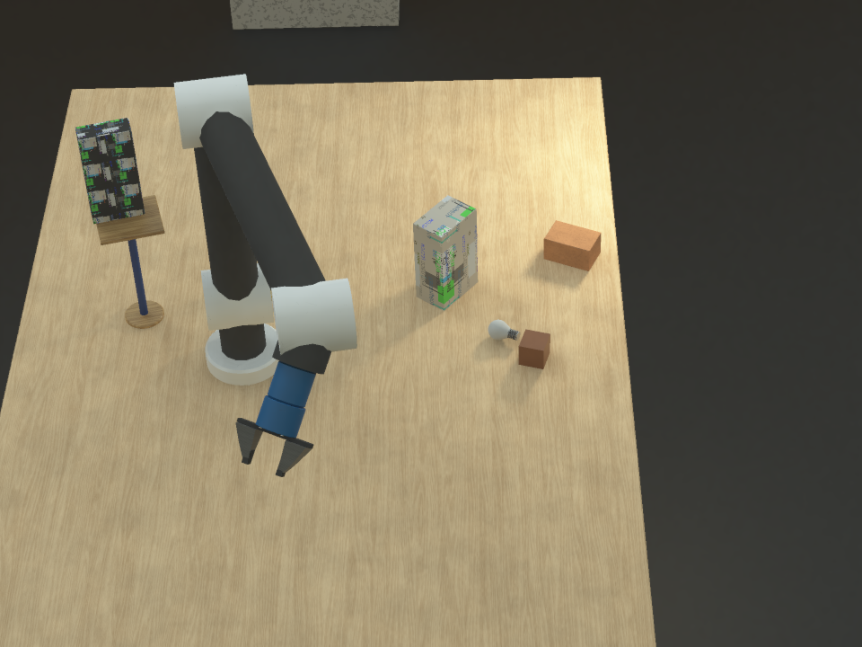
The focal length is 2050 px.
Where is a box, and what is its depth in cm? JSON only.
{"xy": [445, 252], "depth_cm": 345.6}
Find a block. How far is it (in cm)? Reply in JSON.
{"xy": [534, 349], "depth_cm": 339.9}
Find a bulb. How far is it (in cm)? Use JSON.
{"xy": [502, 331], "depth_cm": 345.8}
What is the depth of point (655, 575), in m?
3.95
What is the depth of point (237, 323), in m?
3.34
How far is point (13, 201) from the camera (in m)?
4.85
